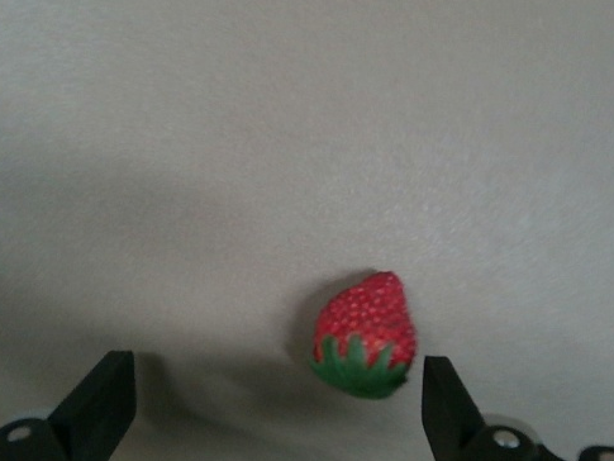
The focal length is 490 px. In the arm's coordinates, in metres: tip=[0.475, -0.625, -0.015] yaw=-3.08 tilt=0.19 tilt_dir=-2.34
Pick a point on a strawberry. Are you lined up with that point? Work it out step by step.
Strawberry: at (363, 351)
Going straight down, the gripper lands at: (279, 383)
Gap right in the image ≈ 0.020 m
Gap up in the image ≈ 0.019 m
Image right, in the arm's axes = (cos(yaw), sin(yaw)) = (cos(-3.08), sin(-3.08)) = (-0.998, -0.062)
Image up, in the arm's axes = (-sin(yaw), cos(yaw)) = (0.062, -0.998)
Move = gap right * image right + gap up * image up = 0.020 * (-0.998, -0.062) + 0.019 * (0.062, -0.998) = (-0.019, -0.020) m
New position = tip + move = (0.475, -0.625) + (-0.019, -0.020) = (0.456, -0.645) m
Distance to move = sqrt((-0.019)^2 + (-0.020)^2) = 0.028 m
Lined up (within 0.02 m)? 0.028 >= 0.02, so no
